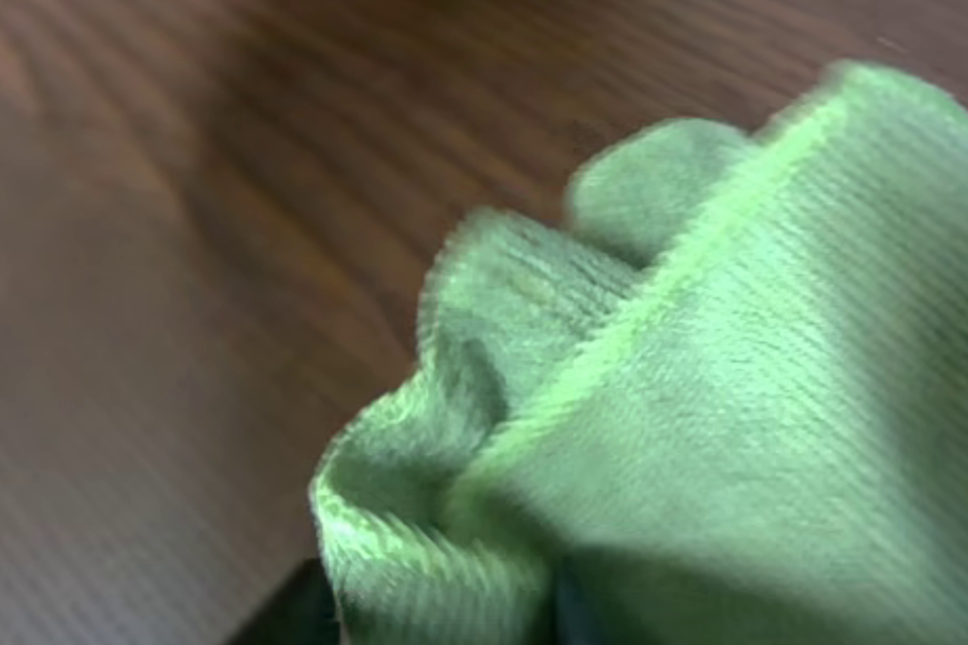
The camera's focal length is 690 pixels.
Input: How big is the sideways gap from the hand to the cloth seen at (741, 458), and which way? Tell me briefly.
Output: 4.9 centimetres to the right or so.
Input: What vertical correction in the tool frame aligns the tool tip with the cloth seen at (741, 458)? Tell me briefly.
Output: Move 1.2 centimetres up.
